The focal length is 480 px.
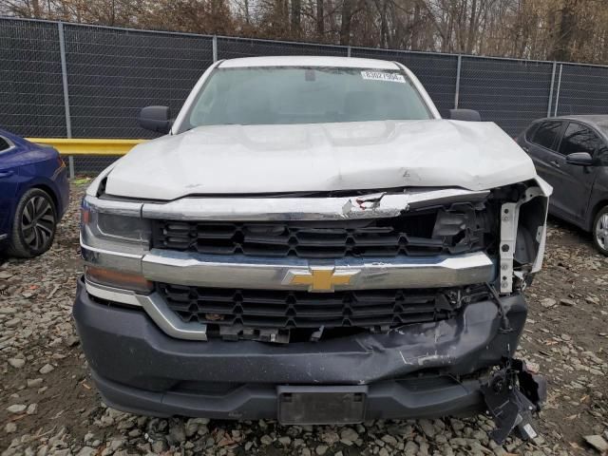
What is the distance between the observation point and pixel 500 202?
81.0 inches

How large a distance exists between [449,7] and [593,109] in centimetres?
832

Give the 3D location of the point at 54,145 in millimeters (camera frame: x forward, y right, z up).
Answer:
(7859, -4066, 1340)

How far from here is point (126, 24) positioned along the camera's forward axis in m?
13.5

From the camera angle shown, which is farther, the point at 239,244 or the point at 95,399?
the point at 95,399

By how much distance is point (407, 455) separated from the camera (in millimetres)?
2279

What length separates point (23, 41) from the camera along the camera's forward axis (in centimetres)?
845

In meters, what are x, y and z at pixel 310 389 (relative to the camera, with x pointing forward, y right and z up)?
(1.80, 0.02, -0.60)

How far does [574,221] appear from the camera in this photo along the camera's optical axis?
5852mm

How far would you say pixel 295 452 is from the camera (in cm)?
228

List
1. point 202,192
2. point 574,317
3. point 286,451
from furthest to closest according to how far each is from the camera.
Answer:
point 574,317, point 286,451, point 202,192

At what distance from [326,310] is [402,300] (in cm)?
31

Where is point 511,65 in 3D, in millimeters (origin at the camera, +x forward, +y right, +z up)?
(11508, 4956, 3890)

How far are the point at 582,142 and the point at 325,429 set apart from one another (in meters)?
5.23

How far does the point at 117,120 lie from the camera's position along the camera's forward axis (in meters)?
9.16

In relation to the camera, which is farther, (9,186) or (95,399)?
(9,186)

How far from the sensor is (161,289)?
1896mm

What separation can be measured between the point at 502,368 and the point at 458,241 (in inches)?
22.1

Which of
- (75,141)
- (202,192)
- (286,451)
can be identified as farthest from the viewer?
(75,141)

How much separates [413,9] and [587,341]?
54.1 ft

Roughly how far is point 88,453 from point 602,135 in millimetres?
5980

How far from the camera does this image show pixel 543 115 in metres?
12.1

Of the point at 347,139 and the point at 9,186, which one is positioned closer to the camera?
the point at 347,139
